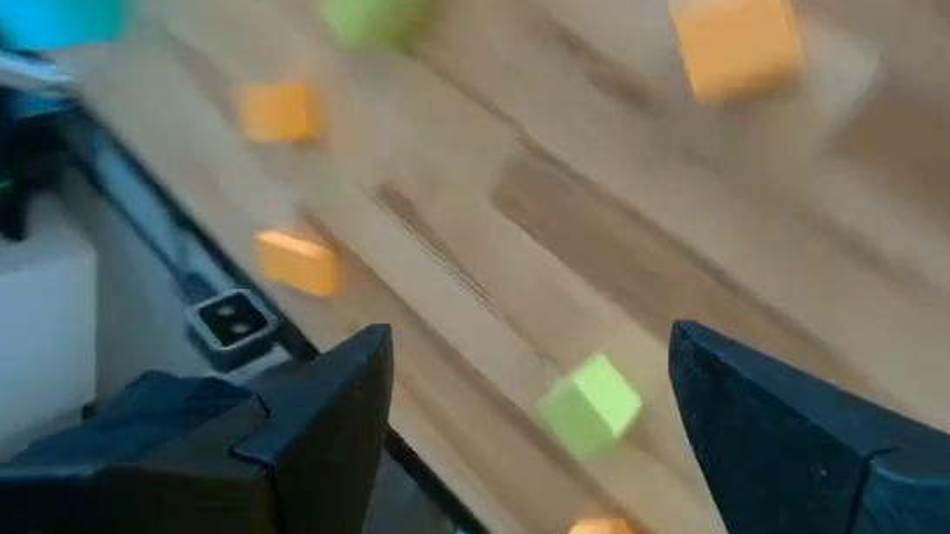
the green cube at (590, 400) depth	9.7 inches
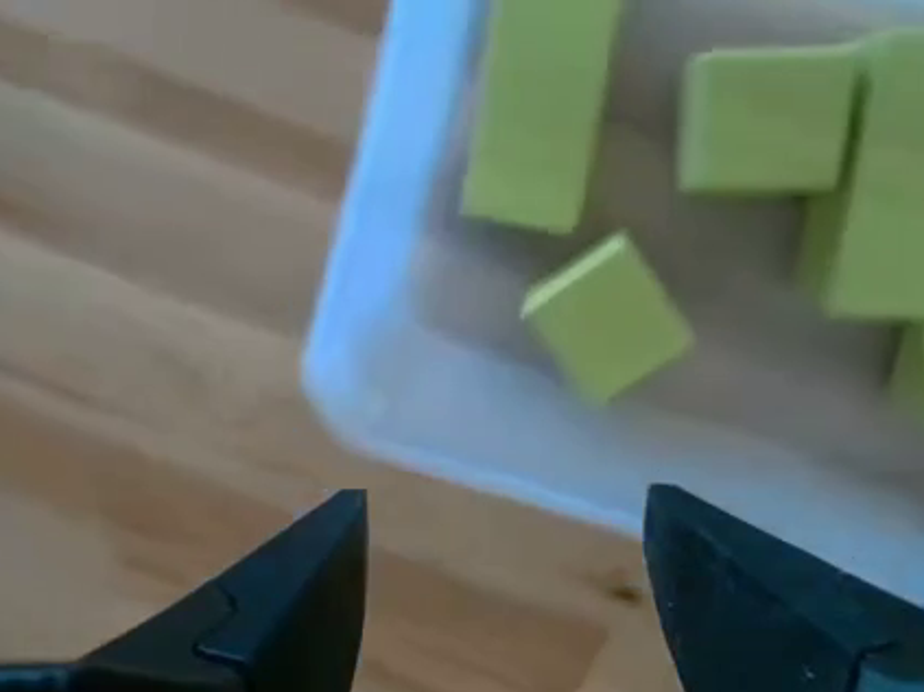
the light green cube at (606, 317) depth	7.0 inches
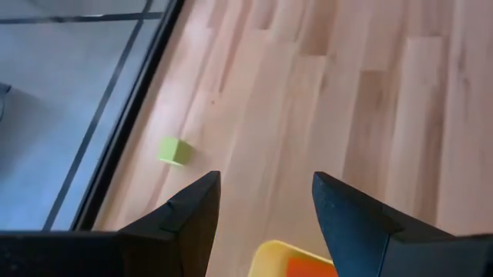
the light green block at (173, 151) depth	12.9 inches
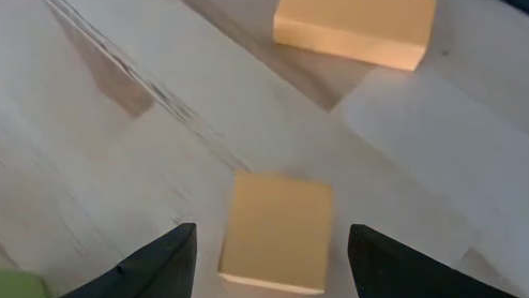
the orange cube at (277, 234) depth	3.8 inches
